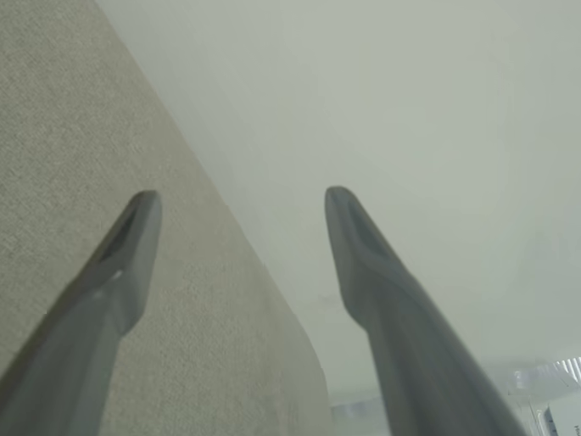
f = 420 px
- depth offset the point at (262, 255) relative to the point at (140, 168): 54.2 centimetres
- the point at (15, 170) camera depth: 20.2 centimetres
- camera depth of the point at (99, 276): 7.9 centimetres
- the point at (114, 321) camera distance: 7.9 centimetres
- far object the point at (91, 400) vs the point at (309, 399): The point at (309, 399)
